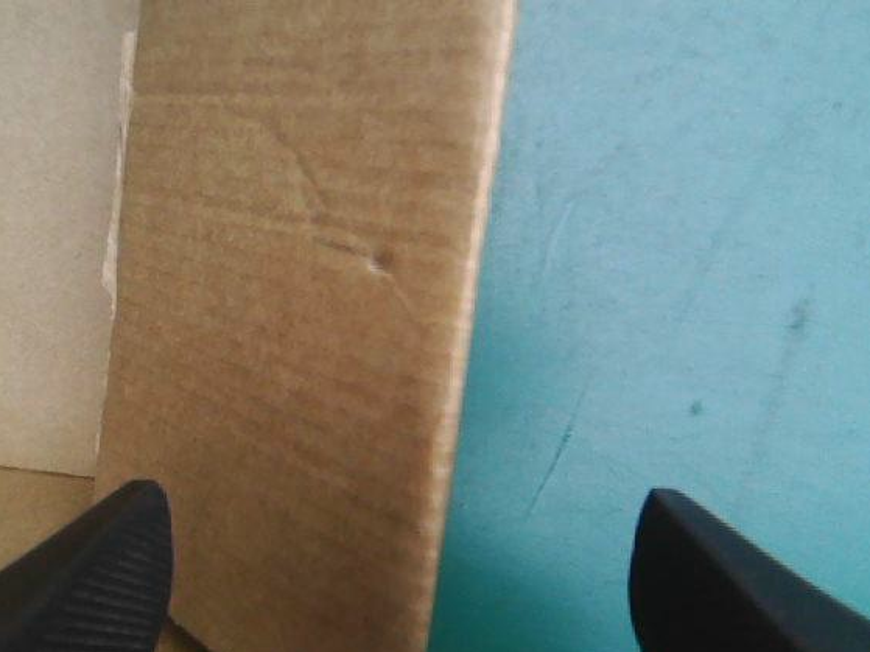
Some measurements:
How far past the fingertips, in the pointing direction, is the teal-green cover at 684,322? 98 millimeters.
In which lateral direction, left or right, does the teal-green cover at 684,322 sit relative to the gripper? Right.
